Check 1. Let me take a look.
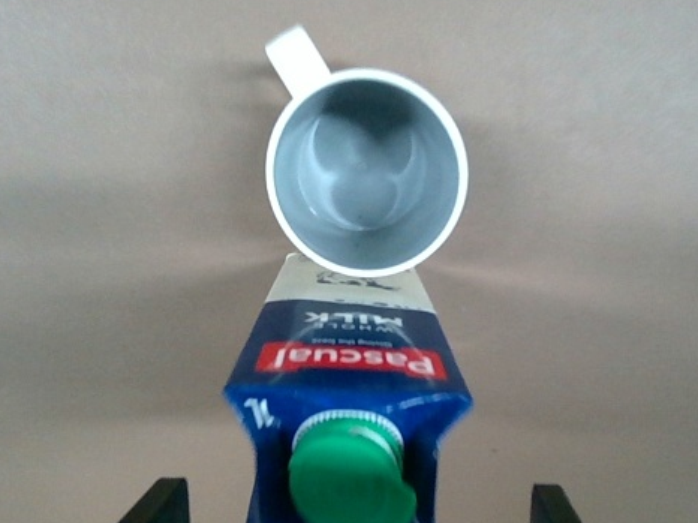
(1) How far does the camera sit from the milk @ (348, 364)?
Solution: 17.6 cm
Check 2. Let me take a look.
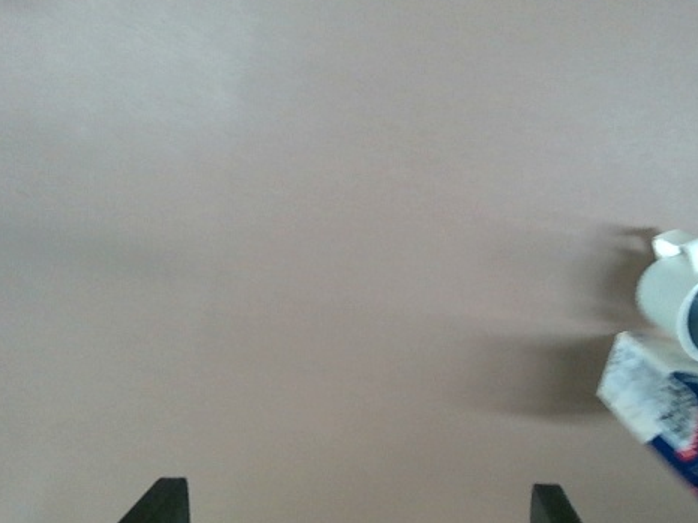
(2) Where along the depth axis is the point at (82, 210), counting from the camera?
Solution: 57.8 cm
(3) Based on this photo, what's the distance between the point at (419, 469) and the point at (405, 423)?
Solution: 5.7 cm
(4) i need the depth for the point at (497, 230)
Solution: 55.2 cm
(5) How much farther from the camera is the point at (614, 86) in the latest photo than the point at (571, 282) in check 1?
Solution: 17.4 cm
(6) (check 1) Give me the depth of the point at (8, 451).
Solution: 36.9 cm
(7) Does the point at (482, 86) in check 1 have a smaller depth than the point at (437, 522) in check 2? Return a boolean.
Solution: True
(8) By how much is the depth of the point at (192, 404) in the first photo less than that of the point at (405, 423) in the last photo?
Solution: 23.5 cm
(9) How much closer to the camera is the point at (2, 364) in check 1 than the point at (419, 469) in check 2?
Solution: 25.0 cm
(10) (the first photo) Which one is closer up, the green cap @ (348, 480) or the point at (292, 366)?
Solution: The green cap @ (348, 480)
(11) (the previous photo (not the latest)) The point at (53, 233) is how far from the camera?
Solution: 34.2 cm
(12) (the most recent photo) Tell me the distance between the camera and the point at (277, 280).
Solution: 57.8 cm
